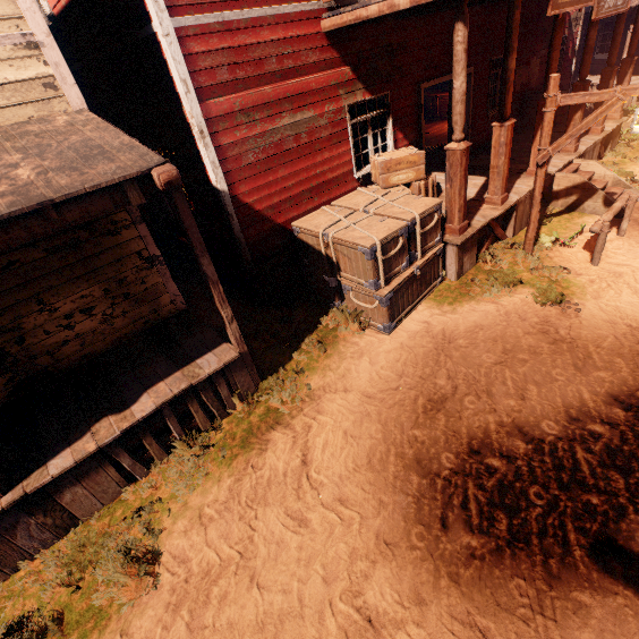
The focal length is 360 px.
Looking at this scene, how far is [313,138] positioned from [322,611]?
24.7 feet

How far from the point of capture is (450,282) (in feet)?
24.7

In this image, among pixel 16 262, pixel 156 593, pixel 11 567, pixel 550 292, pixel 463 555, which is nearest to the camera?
pixel 463 555

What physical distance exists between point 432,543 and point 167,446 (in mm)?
3718

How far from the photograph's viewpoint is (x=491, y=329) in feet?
20.3

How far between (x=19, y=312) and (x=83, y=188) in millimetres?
3014

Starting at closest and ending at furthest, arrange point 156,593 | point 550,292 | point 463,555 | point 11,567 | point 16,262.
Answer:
point 463,555 → point 156,593 → point 11,567 → point 16,262 → point 550,292

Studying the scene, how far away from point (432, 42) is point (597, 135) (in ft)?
19.5

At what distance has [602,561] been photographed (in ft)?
11.2

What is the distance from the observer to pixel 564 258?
7.38 meters

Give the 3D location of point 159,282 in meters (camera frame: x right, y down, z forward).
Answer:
(-2.71, -0.63, 6.27)

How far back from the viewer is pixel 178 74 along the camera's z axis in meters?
5.43

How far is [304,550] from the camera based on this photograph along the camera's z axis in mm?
4061

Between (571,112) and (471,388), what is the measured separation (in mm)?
8601

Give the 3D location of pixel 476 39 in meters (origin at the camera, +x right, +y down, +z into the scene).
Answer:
(4.27, -7.61, 9.48)

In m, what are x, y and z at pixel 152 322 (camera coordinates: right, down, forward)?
(-2.89, 0.04, 6.45)

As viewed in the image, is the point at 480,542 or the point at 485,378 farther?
the point at 485,378

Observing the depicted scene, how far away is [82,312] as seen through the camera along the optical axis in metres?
5.70

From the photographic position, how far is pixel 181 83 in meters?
5.50

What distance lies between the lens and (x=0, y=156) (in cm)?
377

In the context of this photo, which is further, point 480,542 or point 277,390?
point 277,390

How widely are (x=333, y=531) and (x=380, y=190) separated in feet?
20.4

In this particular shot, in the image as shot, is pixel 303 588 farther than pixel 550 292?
No
